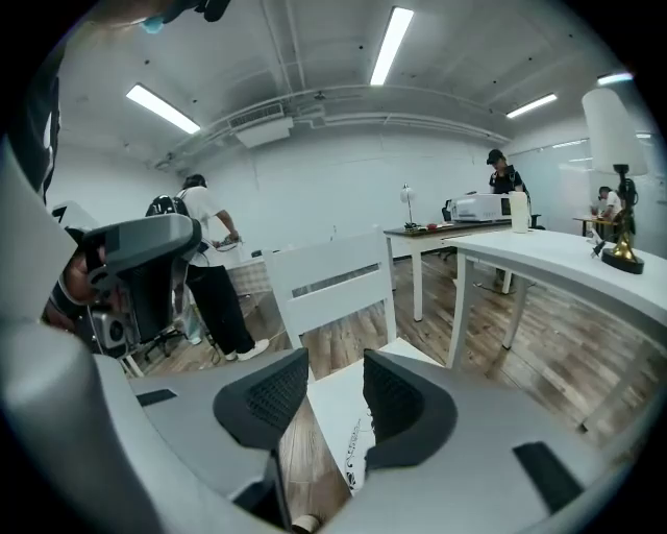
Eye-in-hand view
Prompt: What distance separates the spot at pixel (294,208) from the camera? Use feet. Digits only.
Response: 9.4

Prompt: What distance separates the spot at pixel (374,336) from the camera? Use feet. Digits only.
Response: 4.0

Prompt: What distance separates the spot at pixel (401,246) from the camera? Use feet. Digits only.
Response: 10.5

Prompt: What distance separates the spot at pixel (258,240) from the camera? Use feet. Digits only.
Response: 9.8

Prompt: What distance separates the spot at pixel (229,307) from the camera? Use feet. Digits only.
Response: 3.5

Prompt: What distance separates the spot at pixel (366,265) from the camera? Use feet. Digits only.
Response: 1.5

